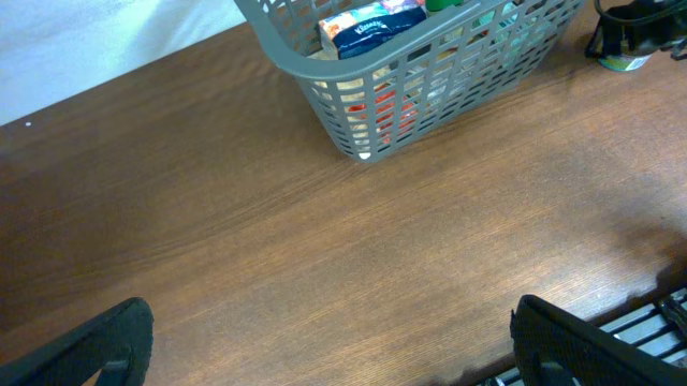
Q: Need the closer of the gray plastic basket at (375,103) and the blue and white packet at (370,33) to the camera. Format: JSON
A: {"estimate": "gray plastic basket"}
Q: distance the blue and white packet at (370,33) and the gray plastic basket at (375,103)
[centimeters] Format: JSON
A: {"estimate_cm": 20.9}
